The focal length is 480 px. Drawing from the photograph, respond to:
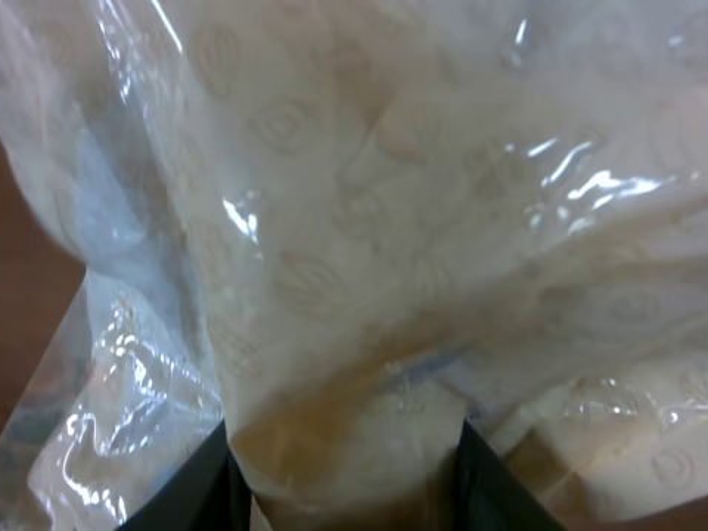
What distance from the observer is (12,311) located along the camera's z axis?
0.418 meters

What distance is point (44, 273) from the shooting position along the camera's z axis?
1.344 ft

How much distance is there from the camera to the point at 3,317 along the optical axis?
0.421 meters

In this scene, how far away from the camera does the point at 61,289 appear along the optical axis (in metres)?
0.398

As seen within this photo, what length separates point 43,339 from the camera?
1.302 feet

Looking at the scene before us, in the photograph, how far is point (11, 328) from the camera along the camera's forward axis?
415 millimetres

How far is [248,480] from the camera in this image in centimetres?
7.7

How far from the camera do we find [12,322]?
41.6 cm

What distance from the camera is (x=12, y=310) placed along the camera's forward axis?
0.418 metres
